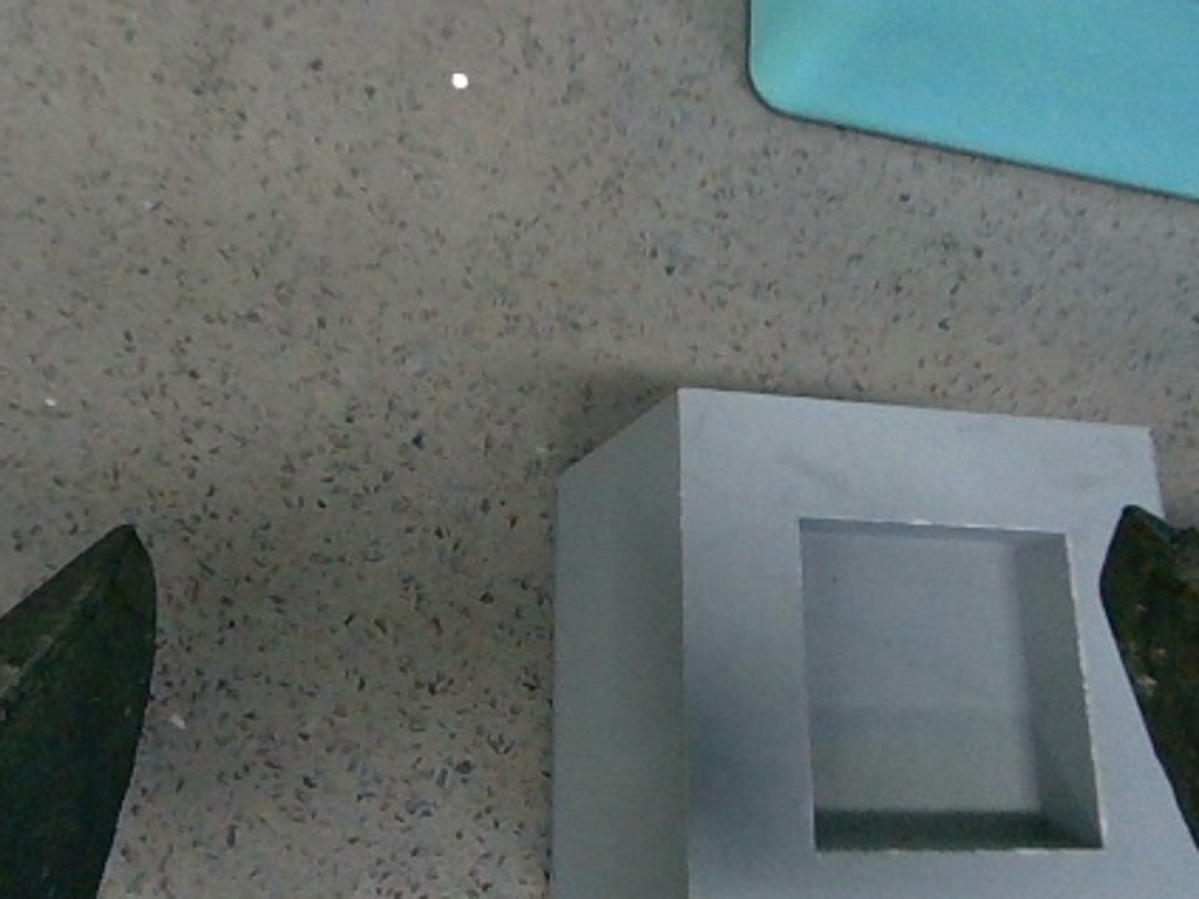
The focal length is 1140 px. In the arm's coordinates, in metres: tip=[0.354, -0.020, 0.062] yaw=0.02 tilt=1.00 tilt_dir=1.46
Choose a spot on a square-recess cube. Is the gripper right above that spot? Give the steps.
Square-recess cube: pixel (738, 786)
Spot straight below the gripper: (397, 757)
Error right in the picture ~ 0.040 m
Error up in the picture ~ -0.012 m
Picture right, in the arm's axes = (cos(yaw), sin(yaw)) = (cos(0.02), sin(0.02)) = (1.000, 0.020)
Picture up, in the arm's axes = (-sin(yaw), cos(yaw)) = (-0.020, 1.000)
Move = error right * picture right + error up * picture up = 0.040 * (1.000, 0.020) + (-0.012) * (-0.020, 1.000) = (0.040, -0.011) m
Goal = tip + move = (0.354, -0.020) + (0.040, -0.011) = (0.394, -0.031) m
Length of the move = sqrt(0.040**2 + (-0.011)**2) = 0.041 m
Lined up (within 0.02 m)? 0.041 >= 0.02, so no
